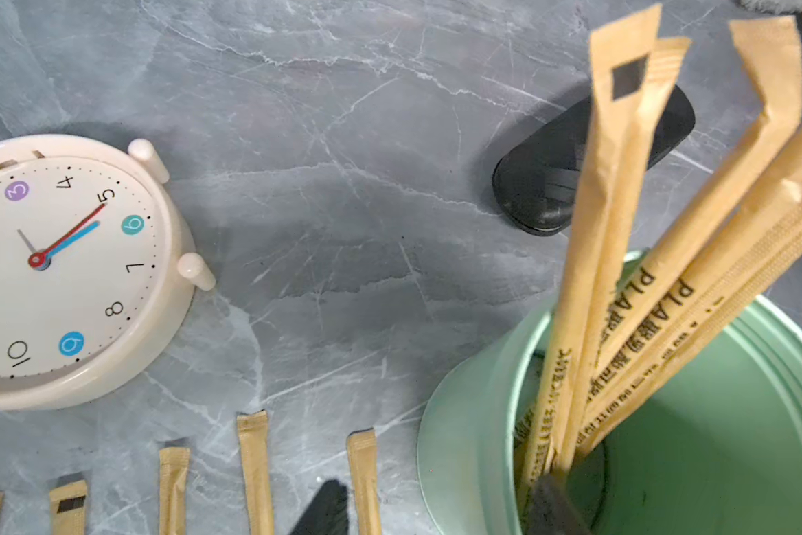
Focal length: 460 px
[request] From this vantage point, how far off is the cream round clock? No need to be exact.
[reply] 218 mm.
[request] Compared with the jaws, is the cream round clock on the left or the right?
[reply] Left.
